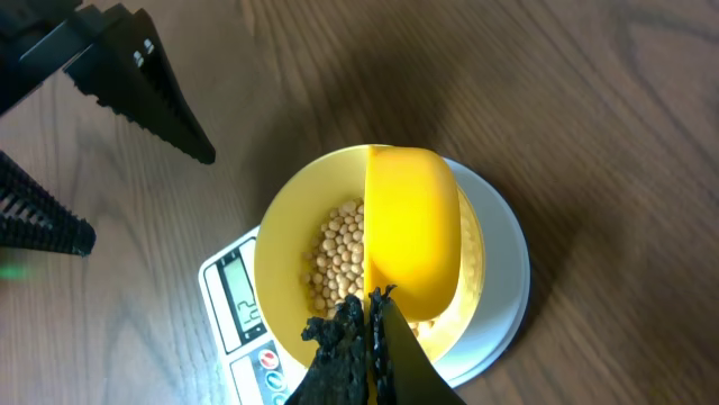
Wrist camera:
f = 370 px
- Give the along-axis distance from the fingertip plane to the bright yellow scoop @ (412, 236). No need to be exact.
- 3 centimeters.
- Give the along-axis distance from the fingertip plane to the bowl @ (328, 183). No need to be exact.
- 13 centimeters.
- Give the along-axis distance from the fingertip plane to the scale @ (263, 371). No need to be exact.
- 10 centimeters.
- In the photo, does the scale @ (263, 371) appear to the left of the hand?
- Yes.
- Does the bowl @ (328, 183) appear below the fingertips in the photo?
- No.
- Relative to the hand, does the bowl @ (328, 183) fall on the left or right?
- Left.
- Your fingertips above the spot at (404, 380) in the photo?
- Yes.
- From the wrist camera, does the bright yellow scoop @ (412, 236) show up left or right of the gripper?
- Right.
